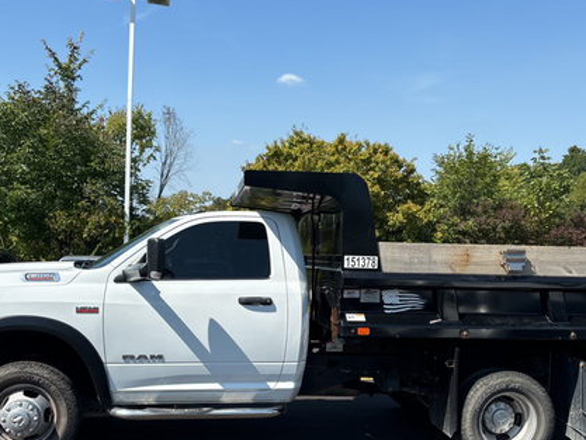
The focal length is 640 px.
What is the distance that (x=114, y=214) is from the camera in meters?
17.6

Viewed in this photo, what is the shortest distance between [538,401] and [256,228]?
8.87 ft

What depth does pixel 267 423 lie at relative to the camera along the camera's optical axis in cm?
639

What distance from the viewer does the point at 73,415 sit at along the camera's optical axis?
485 centimetres

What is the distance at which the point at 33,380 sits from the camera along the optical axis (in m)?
4.83

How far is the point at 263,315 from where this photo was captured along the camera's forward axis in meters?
5.02

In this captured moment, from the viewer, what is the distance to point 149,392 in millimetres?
4950

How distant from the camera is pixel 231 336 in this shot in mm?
4983

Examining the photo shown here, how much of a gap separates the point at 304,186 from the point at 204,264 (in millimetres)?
1019

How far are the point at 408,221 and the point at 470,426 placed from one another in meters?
20.4

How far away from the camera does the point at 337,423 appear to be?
256 inches

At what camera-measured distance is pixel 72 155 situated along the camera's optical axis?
682 inches

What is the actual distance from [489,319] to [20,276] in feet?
12.2

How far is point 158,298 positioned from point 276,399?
1247 millimetres

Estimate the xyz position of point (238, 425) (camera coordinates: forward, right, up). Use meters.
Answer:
(6.30, -0.55, -2.05)

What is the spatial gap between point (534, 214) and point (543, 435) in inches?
747

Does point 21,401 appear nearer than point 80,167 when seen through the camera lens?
Yes

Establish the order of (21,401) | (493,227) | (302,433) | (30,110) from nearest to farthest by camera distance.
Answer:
(21,401) < (302,433) < (30,110) < (493,227)

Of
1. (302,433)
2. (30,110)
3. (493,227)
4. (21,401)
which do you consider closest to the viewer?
(21,401)

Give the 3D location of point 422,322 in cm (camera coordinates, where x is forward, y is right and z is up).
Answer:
(506, 102, -81)

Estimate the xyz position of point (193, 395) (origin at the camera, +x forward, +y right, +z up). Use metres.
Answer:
(4.98, -0.78, -1.38)

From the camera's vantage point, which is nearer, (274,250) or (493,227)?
(274,250)
